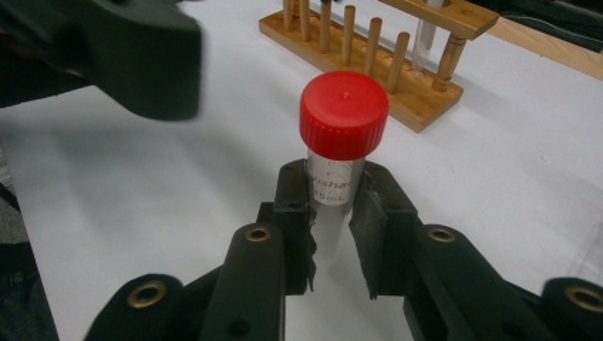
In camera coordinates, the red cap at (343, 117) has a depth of 5.7cm.
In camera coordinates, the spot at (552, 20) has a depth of 157.1cm.
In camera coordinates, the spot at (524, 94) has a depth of 30.9cm.
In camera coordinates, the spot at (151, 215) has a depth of 23.0cm.
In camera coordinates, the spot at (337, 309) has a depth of 18.8cm.
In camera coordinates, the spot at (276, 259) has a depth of 6.2cm.
